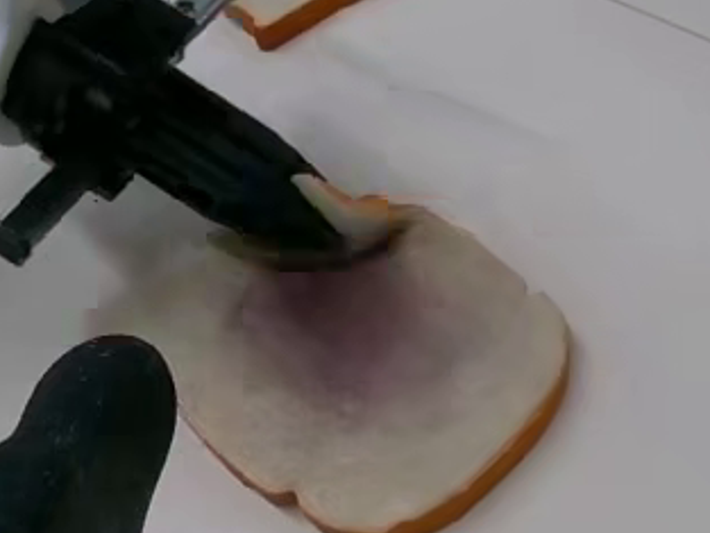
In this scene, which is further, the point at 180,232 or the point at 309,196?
the point at 180,232

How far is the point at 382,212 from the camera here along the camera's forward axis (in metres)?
0.289

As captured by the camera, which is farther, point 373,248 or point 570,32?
point 570,32

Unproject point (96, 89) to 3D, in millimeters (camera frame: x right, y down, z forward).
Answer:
(-70, -48, 253)

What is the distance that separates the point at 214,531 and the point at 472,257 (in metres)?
0.112

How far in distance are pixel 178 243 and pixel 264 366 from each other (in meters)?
0.079

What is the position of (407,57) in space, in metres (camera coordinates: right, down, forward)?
(0.022, -0.086, 0.384)

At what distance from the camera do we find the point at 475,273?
0.900 ft

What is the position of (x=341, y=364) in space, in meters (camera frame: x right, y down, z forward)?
(-0.004, 0.029, 0.260)

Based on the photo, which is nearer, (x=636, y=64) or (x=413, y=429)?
(x=413, y=429)

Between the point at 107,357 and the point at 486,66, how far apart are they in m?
0.300

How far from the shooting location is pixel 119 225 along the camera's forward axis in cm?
33.8

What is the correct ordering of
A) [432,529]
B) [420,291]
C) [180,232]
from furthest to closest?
[180,232] → [420,291] → [432,529]

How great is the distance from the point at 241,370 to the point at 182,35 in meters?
0.099

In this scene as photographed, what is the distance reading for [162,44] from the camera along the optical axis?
264 millimetres

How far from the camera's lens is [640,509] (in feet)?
0.738

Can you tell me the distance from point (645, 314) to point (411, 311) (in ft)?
0.231

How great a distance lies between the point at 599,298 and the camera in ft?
0.907

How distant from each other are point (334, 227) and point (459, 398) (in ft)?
0.224

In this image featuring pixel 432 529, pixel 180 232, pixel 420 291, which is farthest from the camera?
pixel 180 232

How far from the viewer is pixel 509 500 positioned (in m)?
0.234

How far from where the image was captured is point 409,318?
0.267 metres

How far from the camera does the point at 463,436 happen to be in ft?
0.768
